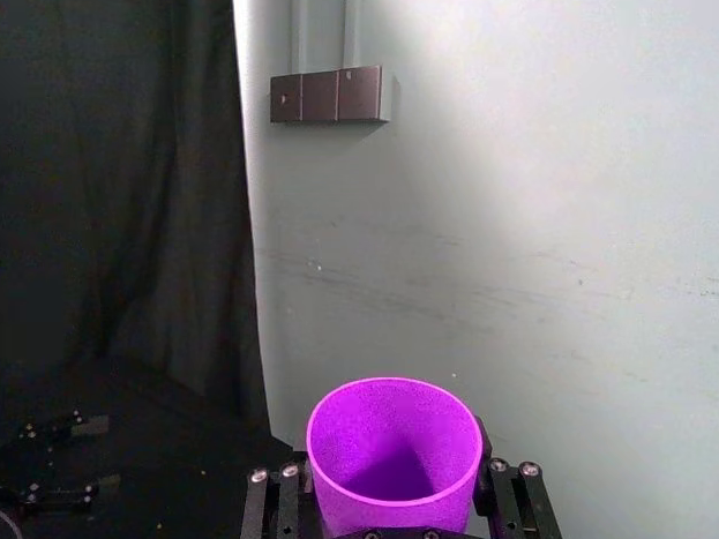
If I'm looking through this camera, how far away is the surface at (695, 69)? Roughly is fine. I'd estimate 0.54 metres.
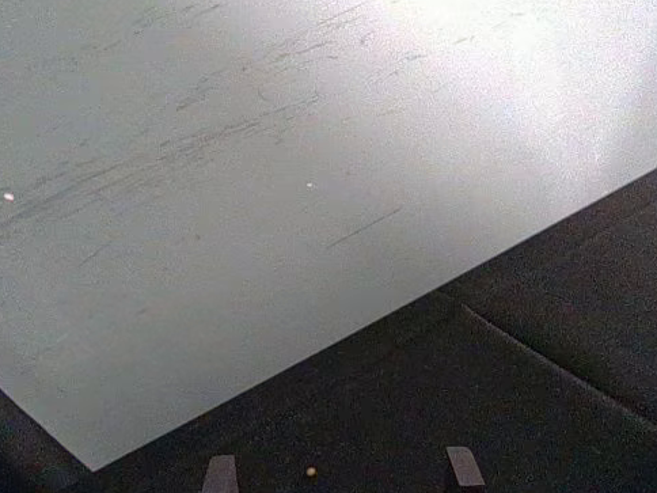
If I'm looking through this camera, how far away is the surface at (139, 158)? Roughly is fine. I'd estimate 0.61 metres.
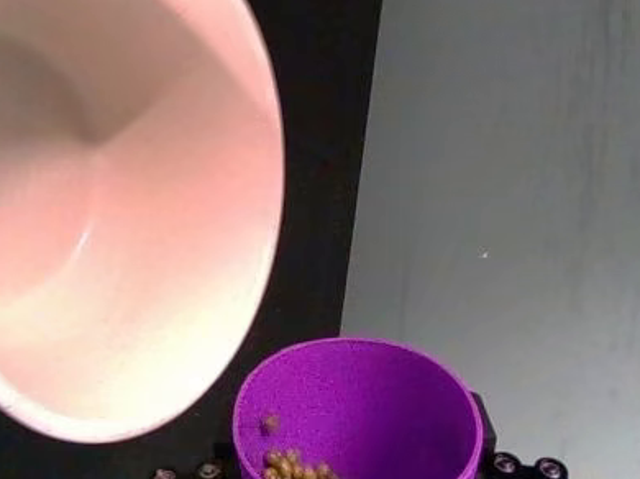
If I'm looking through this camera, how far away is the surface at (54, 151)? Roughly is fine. I'd estimate 0.22 metres.
